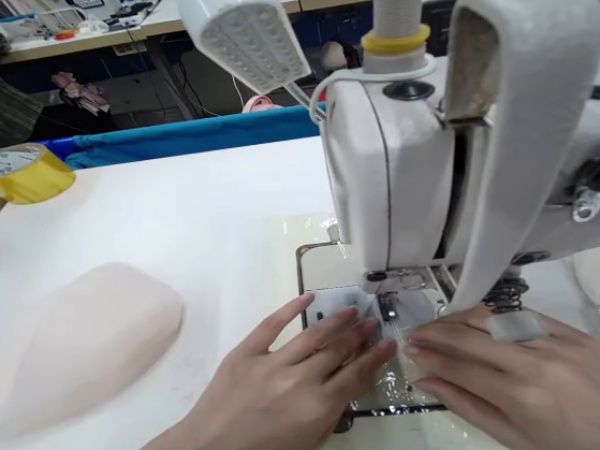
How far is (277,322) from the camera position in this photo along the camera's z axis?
21.2 centimetres

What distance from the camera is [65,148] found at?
585 millimetres

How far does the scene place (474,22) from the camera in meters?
0.067

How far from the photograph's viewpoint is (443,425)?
0.645 feet

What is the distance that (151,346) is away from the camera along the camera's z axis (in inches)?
9.83

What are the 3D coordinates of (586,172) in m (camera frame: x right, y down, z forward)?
(0.069, -0.016, 0.081)

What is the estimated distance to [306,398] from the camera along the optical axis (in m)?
0.173

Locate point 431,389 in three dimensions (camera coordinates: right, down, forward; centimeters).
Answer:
(8.1, 13.4, 19.9)

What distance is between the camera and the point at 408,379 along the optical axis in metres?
0.222

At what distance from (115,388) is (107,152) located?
0.529m

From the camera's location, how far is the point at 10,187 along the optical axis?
44.8cm

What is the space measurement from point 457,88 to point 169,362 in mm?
288

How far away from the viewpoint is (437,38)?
13.1 cm

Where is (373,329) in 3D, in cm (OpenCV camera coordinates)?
(5.5, 10.4, 24.7)
